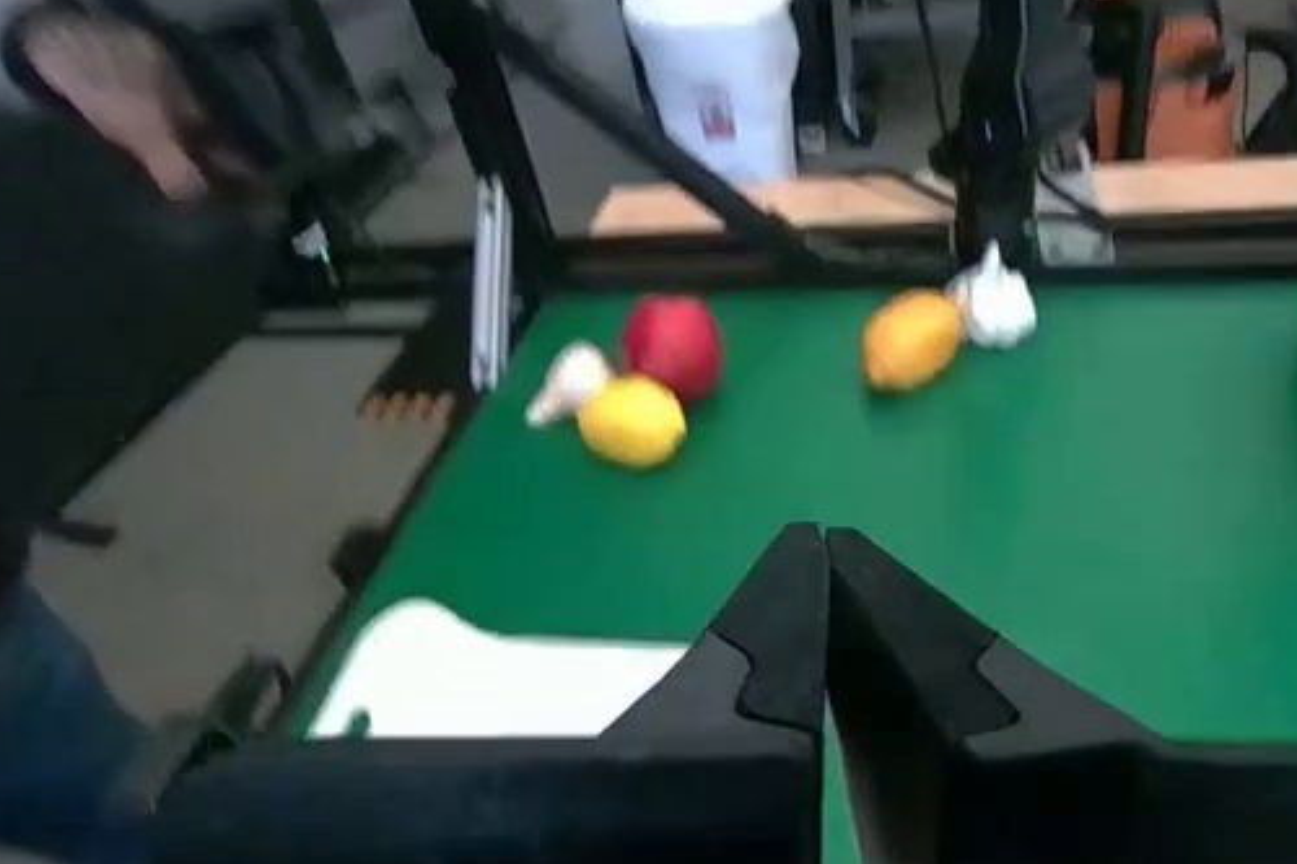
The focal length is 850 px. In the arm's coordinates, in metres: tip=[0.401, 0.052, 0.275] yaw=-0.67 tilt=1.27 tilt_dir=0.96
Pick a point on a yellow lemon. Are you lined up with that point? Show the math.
Yellow lemon: at (629, 419)
Going straight down, the gripper lands: below the picture
Offset right in the picture: about -0.125 m
Offset up in the picture: about 0.320 m
Picture right, in the arm's axes = (cos(yaw), sin(yaw)) = (cos(-0.67), sin(-0.67)) = (0.784, -0.621)
Picture up, in the arm's axes = (-sin(yaw), cos(yaw)) = (0.621, 0.784)
Move = offset right * picture right + offset up * picture up = -0.125 * (0.784, -0.621) + 0.320 * (0.621, 0.784) = (0.101, 0.329) m
Goal = tip + move = (0.401, 0.052) + (0.101, 0.329) = (0.502, 0.381) m
Length of the move = sqrt(0.101^2 + 0.329^2) = 0.344 m
Lined up (within 0.02 m)? 0.344 >= 0.02, so no
